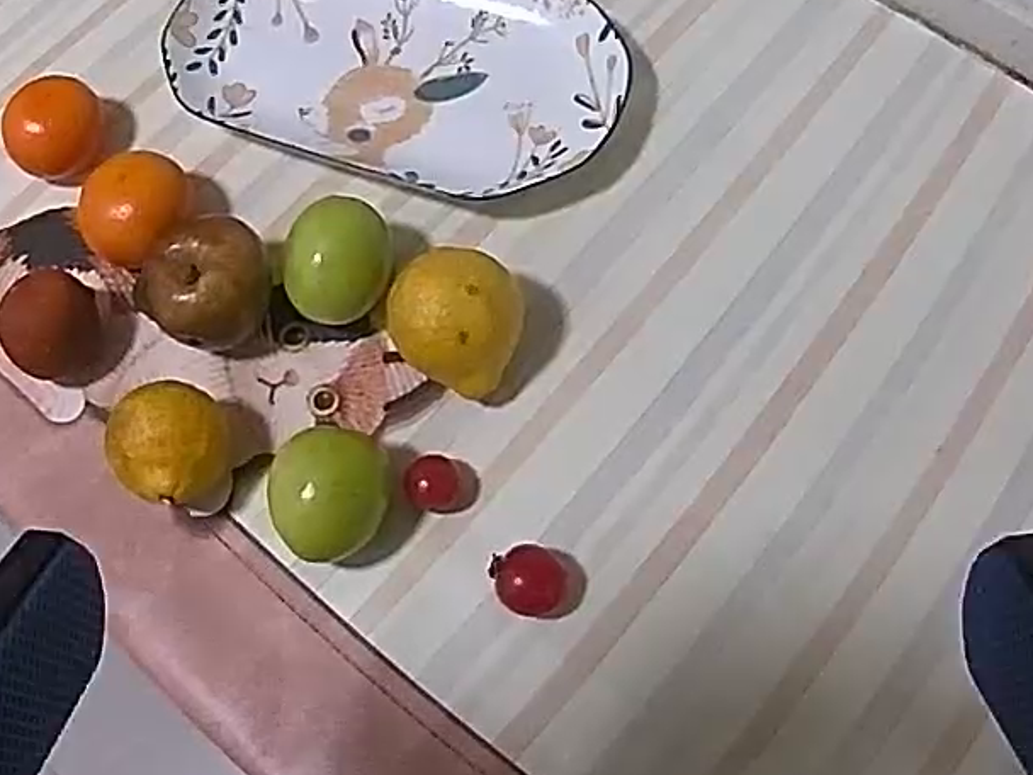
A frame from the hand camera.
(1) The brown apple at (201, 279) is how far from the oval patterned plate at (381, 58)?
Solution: 19.1 cm
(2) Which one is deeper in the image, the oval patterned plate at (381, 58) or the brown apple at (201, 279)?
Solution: The oval patterned plate
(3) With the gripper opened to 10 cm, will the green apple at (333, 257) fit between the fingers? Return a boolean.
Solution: True
